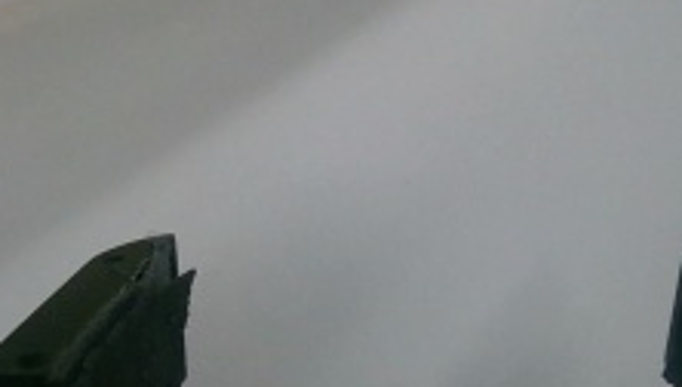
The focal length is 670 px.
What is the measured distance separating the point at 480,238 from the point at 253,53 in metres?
0.10

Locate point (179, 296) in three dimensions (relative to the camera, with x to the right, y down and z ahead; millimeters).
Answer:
(-23, 15, 96)

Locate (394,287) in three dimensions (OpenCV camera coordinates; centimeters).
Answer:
(1.4, 2.4, 16.6)

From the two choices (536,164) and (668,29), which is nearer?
(536,164)

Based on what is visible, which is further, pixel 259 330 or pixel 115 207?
pixel 115 207

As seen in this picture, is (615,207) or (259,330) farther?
(615,207)

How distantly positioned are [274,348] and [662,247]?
4.24 inches

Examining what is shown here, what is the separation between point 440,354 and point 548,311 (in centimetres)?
3.1

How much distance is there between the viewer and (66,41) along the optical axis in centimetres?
22.1

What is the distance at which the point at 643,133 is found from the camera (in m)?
0.21

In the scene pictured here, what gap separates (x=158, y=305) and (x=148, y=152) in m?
0.11

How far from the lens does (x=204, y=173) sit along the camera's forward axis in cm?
18.7

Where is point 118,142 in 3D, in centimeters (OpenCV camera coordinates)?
(-6.4, -1.4, 19.4)

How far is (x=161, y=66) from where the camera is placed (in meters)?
0.21

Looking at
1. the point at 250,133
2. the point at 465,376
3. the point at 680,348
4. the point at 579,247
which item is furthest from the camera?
the point at 250,133

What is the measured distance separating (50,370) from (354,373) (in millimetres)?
94

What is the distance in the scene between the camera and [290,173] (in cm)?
18.9

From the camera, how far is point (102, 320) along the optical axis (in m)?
0.07

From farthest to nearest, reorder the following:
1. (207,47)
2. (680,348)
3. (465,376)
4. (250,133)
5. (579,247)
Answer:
(207,47) > (250,133) > (579,247) > (465,376) > (680,348)

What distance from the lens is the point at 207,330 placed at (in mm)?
156

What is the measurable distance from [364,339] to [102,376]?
91 mm

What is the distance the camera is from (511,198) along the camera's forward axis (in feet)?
0.61

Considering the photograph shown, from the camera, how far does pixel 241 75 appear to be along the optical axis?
214 mm
